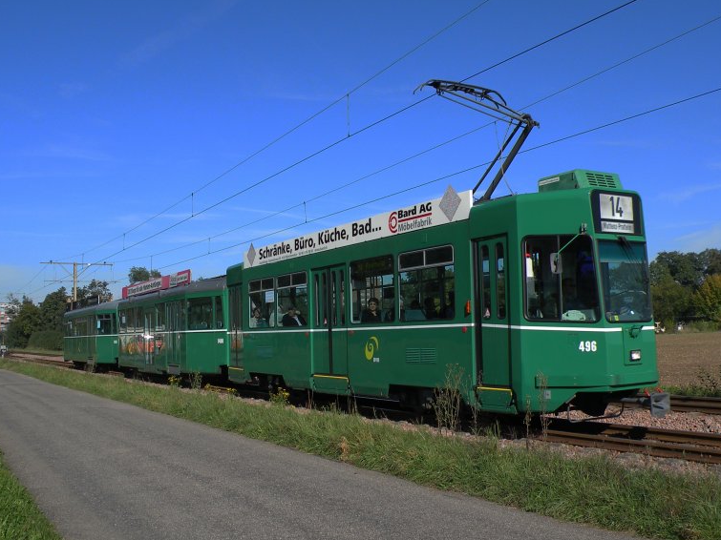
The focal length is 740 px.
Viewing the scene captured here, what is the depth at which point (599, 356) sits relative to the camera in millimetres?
10020

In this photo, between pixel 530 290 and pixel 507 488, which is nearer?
pixel 507 488

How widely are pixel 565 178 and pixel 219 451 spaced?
20.8ft

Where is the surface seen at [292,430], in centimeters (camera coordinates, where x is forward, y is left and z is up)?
(1110, 101, -241)

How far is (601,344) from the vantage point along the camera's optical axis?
32.9 ft

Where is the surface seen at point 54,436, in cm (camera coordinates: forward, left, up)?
(1318, 534, -292)

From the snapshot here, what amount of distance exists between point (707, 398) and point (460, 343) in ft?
21.3

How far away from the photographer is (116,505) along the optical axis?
25.2ft

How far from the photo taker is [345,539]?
6.00 metres

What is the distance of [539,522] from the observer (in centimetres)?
628

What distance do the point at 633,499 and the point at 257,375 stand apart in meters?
14.3

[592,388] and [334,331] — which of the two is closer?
[592,388]

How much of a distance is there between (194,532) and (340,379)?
27.5 feet

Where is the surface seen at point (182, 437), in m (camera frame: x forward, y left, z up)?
(12.10, 2.87, -2.71)

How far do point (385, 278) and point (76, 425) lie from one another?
22.2ft

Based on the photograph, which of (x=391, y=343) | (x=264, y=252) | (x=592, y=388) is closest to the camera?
(x=592, y=388)

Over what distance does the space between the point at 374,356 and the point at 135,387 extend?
1036cm

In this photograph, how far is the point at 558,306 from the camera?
10129 mm

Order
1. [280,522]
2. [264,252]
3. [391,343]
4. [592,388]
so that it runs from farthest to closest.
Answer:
1. [264,252]
2. [391,343]
3. [592,388]
4. [280,522]

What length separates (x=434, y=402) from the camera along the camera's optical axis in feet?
40.2

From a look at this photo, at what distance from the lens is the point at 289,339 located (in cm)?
1697

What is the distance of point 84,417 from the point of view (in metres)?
16.0

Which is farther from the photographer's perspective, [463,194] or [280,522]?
[463,194]
